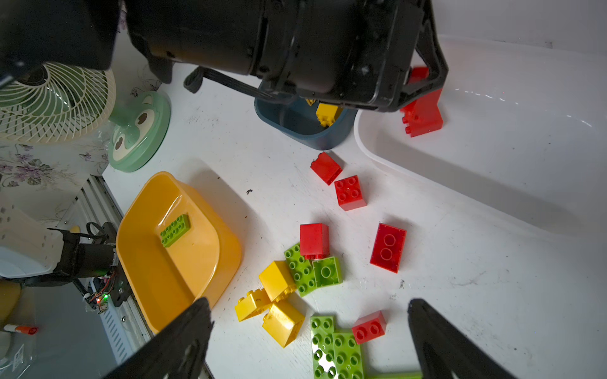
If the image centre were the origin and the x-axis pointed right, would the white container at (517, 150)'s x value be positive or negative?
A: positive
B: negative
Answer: A
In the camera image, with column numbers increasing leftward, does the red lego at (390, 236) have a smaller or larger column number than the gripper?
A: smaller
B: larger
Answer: A
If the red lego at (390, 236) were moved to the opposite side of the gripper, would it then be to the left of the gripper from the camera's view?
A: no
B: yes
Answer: B
